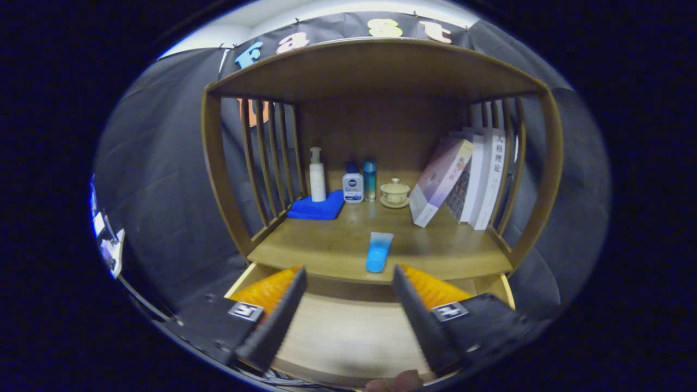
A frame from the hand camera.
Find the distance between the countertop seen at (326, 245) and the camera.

33.9 centimetres

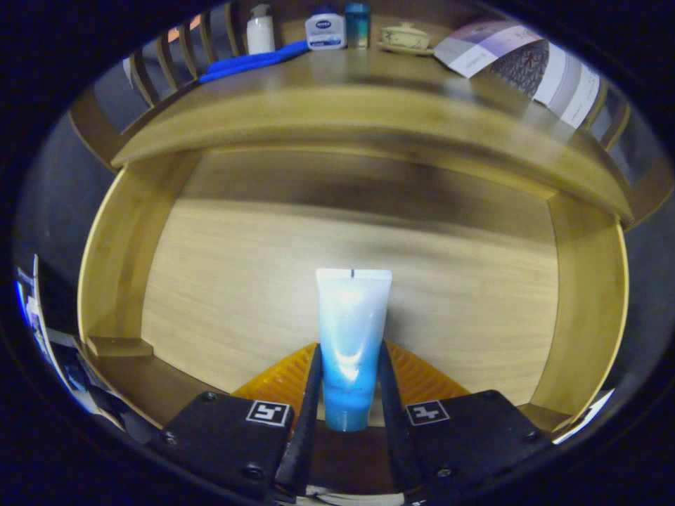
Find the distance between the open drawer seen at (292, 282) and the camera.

19.8 centimetres

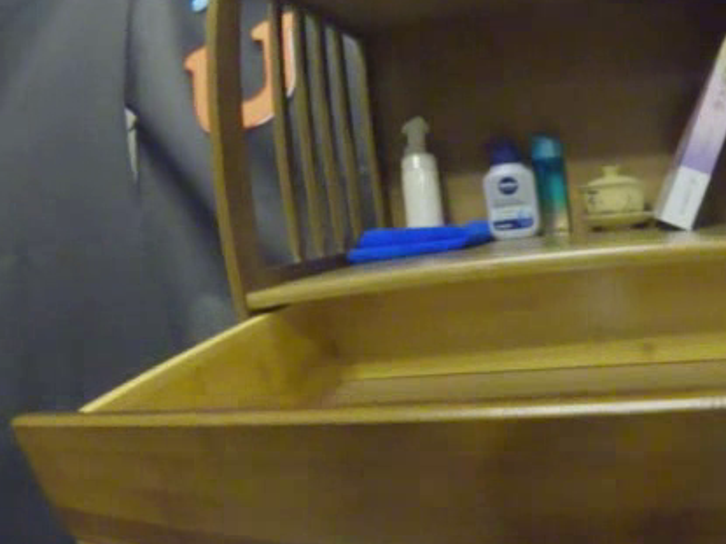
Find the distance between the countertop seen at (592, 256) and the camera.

34.9 centimetres

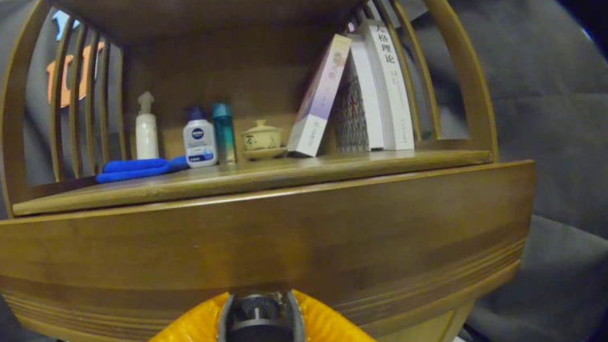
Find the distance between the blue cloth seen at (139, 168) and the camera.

34.9 centimetres

